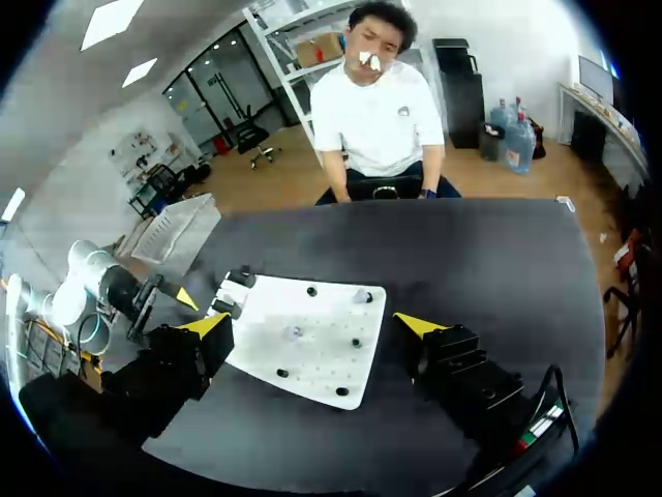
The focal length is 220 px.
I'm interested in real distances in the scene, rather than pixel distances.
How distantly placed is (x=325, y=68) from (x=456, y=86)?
1167mm

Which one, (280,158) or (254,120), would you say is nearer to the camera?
(280,158)

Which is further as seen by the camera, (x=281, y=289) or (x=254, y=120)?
(x=254, y=120)

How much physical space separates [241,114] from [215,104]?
2.012ft

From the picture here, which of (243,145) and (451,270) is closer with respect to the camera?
(451,270)

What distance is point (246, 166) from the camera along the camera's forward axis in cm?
301.3

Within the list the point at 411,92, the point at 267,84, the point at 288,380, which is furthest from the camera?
the point at 267,84

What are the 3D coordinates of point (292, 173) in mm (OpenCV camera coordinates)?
(-287, -730, 2270)

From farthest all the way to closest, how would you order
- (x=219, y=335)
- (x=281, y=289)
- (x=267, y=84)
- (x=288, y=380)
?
(x=267, y=84)
(x=281, y=289)
(x=288, y=380)
(x=219, y=335)

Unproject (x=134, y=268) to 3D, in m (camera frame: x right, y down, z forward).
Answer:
(-2.614, 0.389, 2.283)

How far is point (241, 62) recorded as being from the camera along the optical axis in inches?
105.64

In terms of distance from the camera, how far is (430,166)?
0.691 m

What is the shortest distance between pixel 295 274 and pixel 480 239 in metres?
0.296

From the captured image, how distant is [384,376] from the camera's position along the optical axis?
0.203 meters

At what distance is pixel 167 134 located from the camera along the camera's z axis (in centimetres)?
319.6

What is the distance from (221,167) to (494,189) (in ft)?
13.123

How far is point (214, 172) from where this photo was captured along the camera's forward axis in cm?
356.2

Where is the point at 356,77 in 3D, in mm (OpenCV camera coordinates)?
(118, -520, 544)

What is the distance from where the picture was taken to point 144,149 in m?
2.791

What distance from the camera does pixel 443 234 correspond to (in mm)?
292

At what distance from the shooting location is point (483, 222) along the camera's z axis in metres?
0.273

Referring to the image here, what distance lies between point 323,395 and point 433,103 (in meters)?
0.887

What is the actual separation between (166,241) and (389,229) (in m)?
0.776
